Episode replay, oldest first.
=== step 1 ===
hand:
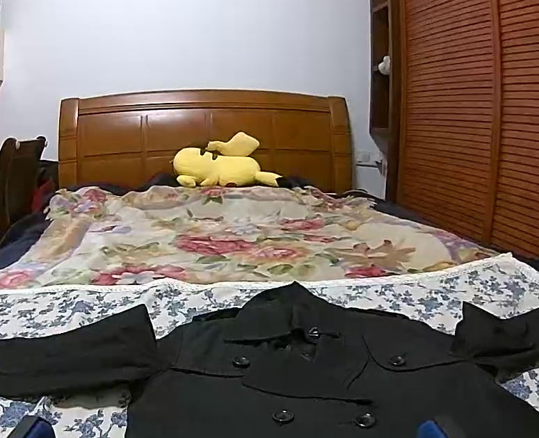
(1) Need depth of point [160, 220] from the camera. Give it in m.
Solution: 1.47m.
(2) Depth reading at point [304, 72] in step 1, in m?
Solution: 2.10m.
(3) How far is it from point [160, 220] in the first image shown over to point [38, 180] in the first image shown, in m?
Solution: 0.62m.
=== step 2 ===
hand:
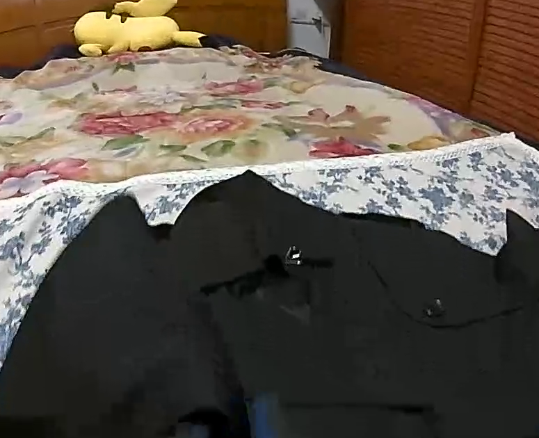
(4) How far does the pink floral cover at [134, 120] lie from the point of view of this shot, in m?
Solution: 0.86m.
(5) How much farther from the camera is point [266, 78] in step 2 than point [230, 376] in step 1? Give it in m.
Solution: 0.76m.
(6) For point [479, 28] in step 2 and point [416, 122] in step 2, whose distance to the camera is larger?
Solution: Point [479, 28] in step 2.
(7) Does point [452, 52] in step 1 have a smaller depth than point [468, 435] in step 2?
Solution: No.
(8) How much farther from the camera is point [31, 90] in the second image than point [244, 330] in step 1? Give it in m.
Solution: 0.50m.
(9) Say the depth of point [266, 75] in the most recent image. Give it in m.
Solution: 1.28m.
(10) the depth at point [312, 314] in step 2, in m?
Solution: 0.33m.
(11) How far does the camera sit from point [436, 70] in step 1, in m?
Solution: 1.54m.
